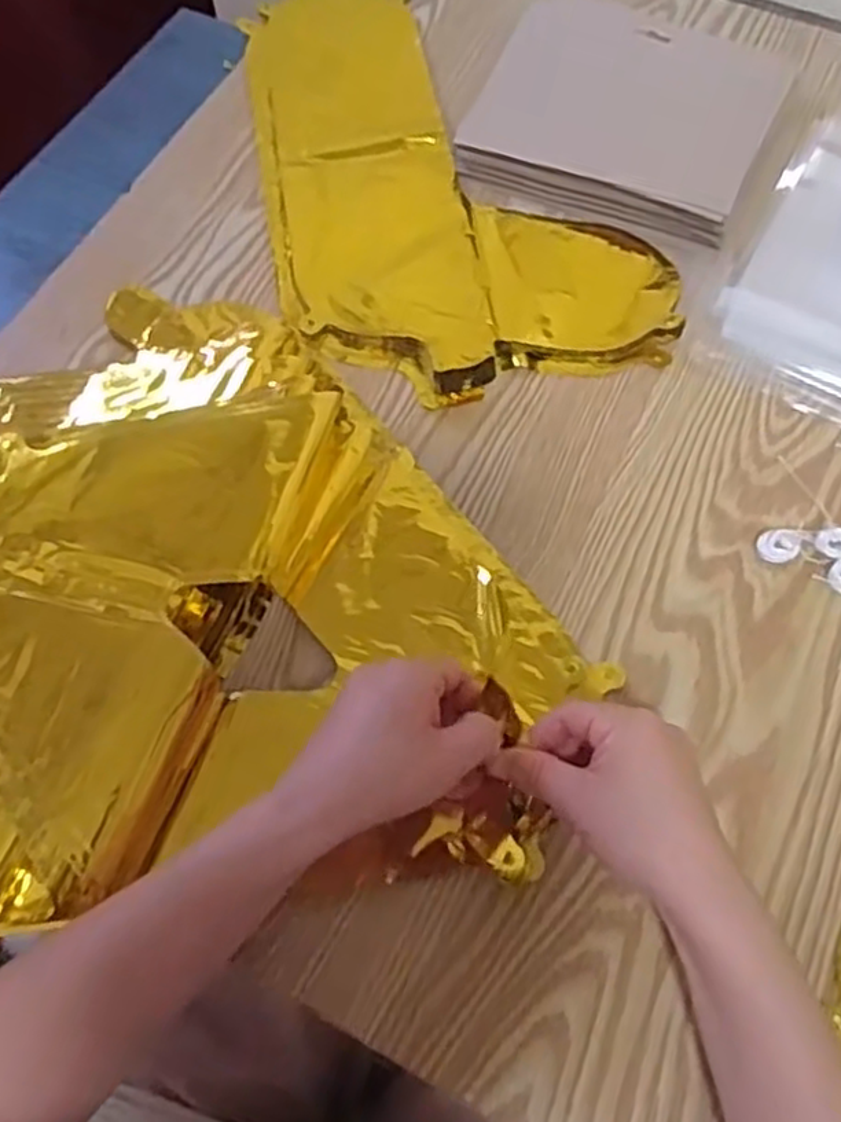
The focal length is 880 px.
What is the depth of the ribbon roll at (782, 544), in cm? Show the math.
Endpoints: (754, 546), (801, 546)
Real size ≈ 2.6 cm
Size in pixels = 801 - 754 = 47 px
Depth = focal length · real size / size in pixels = 880 · 2.6 / 47 = 48.7 cm
